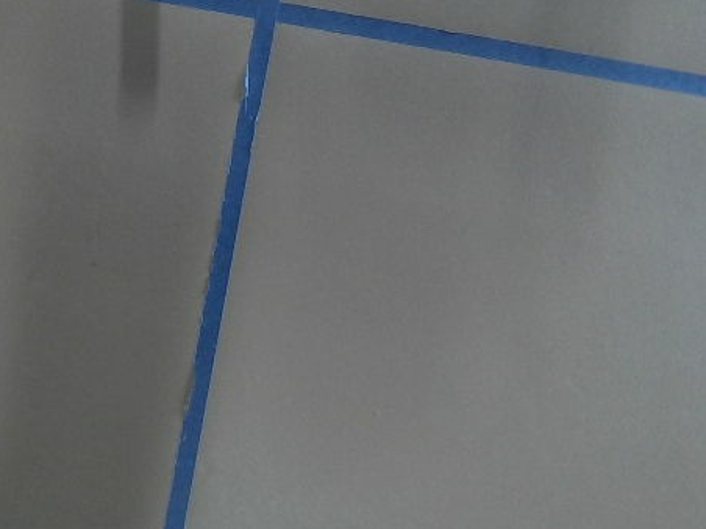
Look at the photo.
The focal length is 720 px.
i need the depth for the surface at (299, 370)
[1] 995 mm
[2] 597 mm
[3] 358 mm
3

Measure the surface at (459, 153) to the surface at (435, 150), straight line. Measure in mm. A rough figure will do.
13 mm

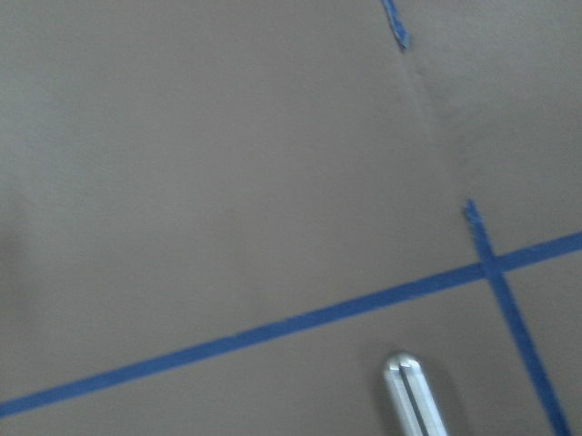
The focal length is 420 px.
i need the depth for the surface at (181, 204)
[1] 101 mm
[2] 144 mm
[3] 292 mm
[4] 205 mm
3

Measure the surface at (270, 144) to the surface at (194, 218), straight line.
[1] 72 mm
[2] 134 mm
1

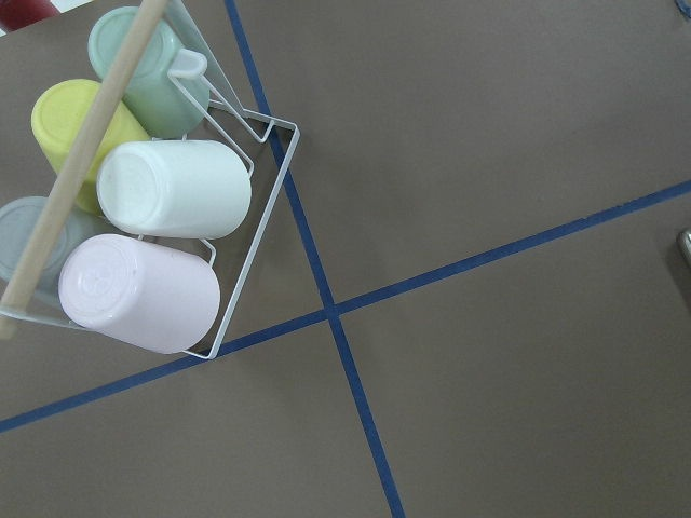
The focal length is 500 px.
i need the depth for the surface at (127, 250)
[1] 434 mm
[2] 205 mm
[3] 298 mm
3

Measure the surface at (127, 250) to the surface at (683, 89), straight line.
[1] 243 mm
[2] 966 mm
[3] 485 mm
3

